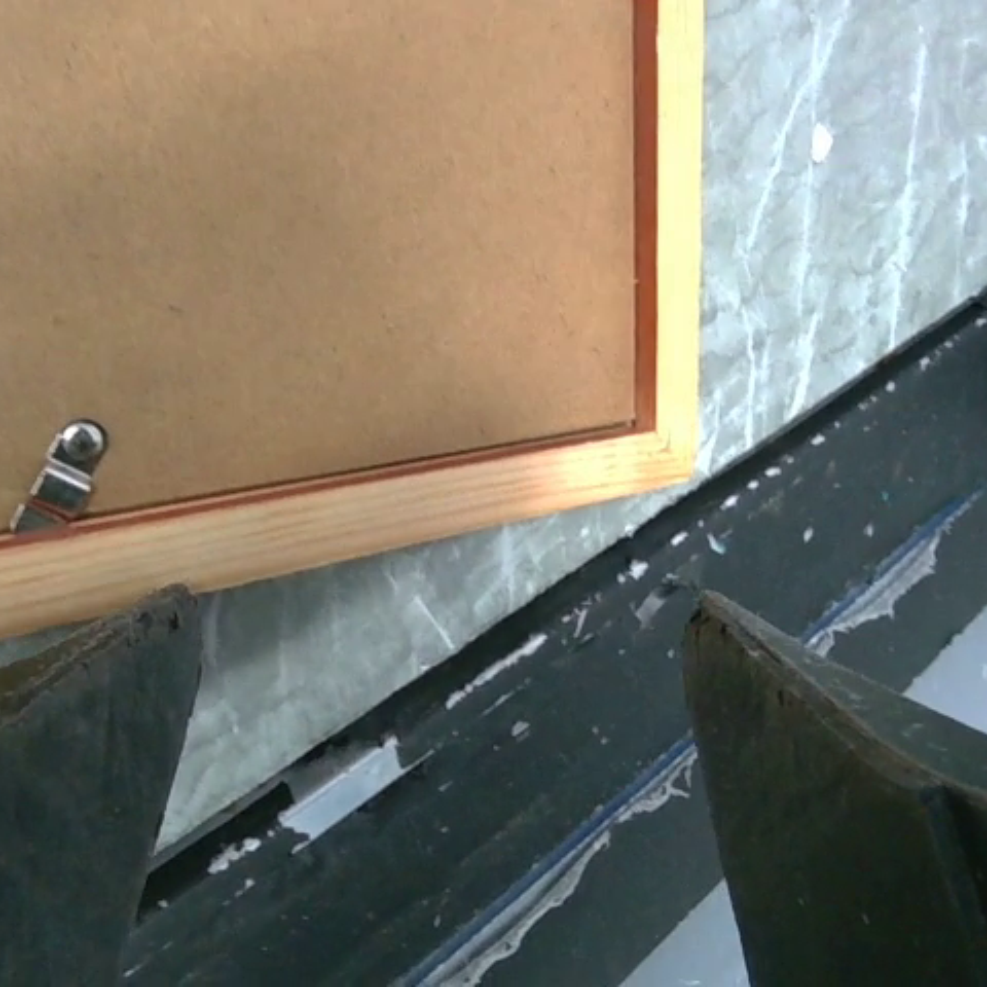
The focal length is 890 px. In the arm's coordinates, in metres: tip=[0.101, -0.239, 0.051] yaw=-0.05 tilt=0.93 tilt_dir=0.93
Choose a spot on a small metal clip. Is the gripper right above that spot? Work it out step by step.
Small metal clip: pixel (56, 502)
Spot straight below the gripper: (362, 572)
Error right in the picture ~ -0.052 m
Error up in the picture ~ 0.017 m
Picture right, in the arm's axes = (cos(yaw), sin(yaw)) = (cos(-0.05), sin(-0.05)) = (0.999, -0.050)
Picture up, in the arm's axes = (-sin(yaw), cos(yaw)) = (0.050, 0.999)
Move = error right * picture right + error up * picture up = -0.052 * (0.999, -0.050) + 0.017 * (0.050, 0.999) = (-0.051, 0.020) m
New position = tip + move = (0.101, -0.239) + (-0.051, 0.020) = (0.050, -0.219) m
Length of the move = sqrt((-0.051)**2 + 0.020**2) = 0.055 m
Lined up (within 0.02 m)? 0.055 >= 0.02, so no
